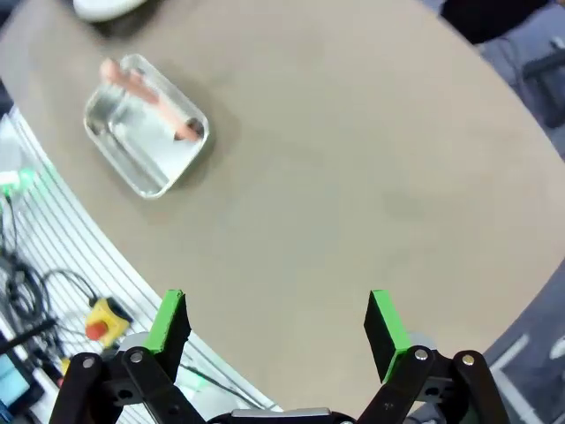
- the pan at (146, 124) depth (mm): 428
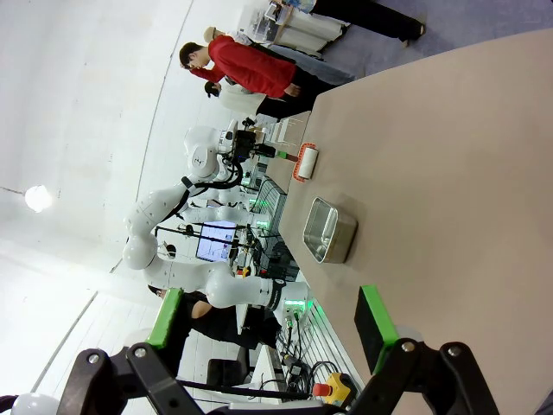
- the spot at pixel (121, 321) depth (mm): 3188
